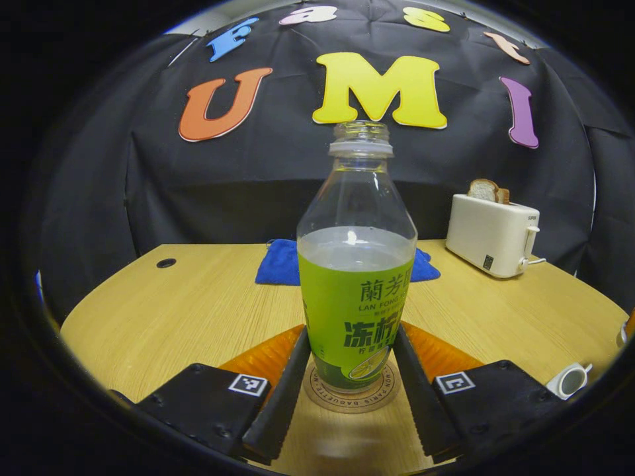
Operator: Give me the range from the camera to the spot at (309, 305).
Robot: The camera is 10.2 cm from the spot at (309, 305).
Operator: In terms of distance from the camera, does the spot at (427, 367) exceed the table located at (190, 297)?
Robot: no
Operator: What's the distance to the spot at (494, 274) from the camera position?
Robot: It's roughly 27.6 cm from the lens.
